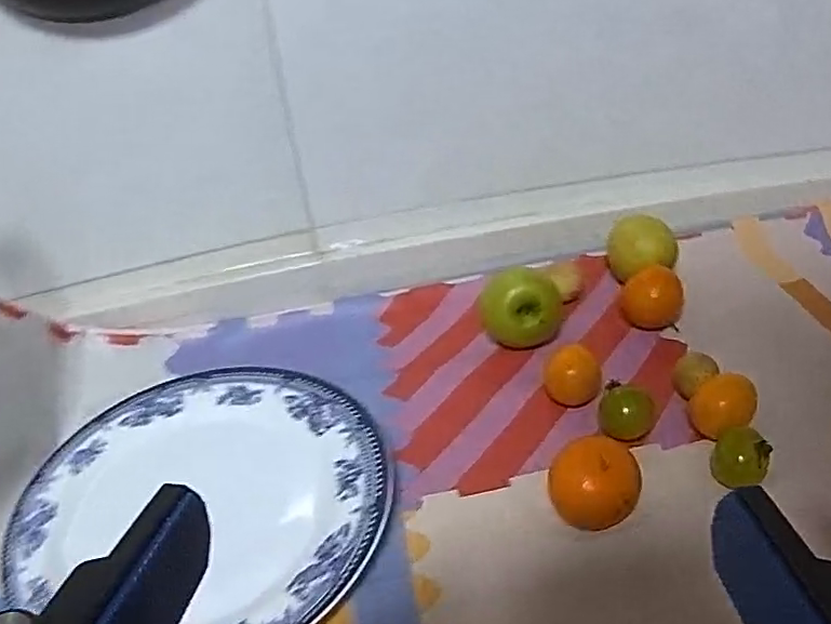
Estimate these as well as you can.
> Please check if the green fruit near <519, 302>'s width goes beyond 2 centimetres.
yes
